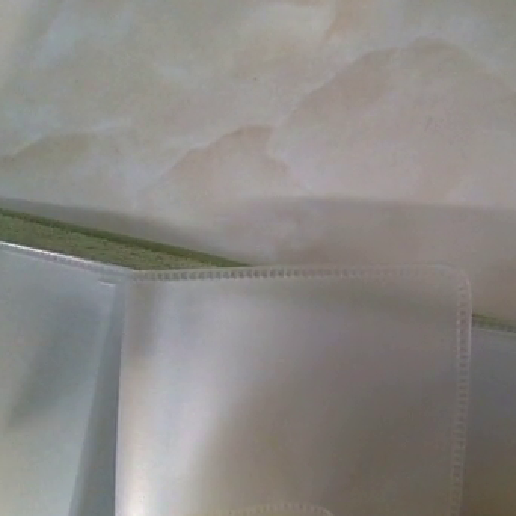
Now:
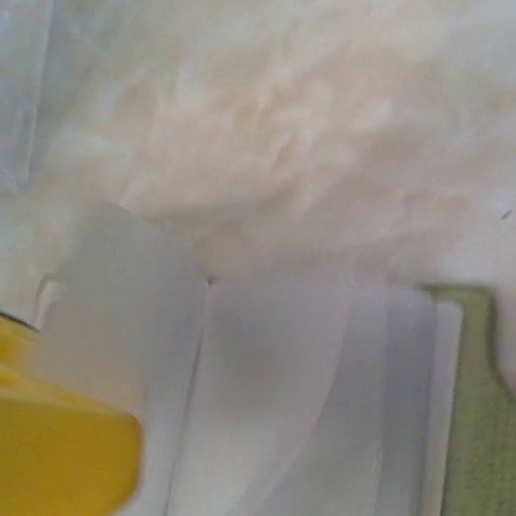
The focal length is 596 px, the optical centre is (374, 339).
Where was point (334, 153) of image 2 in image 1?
[447, 23]
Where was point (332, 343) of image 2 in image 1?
[434, 377]
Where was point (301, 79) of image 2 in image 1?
out of view
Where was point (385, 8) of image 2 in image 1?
out of view
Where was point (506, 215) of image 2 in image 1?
out of view
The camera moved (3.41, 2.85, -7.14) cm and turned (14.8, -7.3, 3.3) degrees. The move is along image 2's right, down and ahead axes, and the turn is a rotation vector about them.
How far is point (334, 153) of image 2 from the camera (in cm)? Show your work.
Same point in image 1: (447, 23)
Lens distortion: small
Corrected for the turn = (447, 23) rotated by (-14.8, 7.3, -3.3) degrees = (502, 190)
Disparity in x = 502 − 334 = 168 px
Pixels from centre = 502 − 374 = 128 px
Depth = (focal length × move right − pixels from centre × move ahead) / disparity = (596 × 3.41 − 128 × (-7.14)) / 168 = (2032.36 − (-913.92)) / 168 = 2946.28 / 168 = 17.5 cm
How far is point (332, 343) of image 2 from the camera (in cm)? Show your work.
Same point in image 1: (434, 377)
Lens distortion: small
Corrected for the turn = (434, 377) rotated by (-14.8, 7.3, -3.3) degrees = (525, 534)
Disparity in x = 525 − 332 = 193 px
Pixels from centre = 525 − 374 = 151 px
Depth = (focal length × move right − pixels from centre × move ahead) / disparity = (596 × 3.41 − 151 × (-7.14)) / 193 = (2032.36 − (-1078.14)) / 193 = 3110.5 / 193 = 16.1 cm
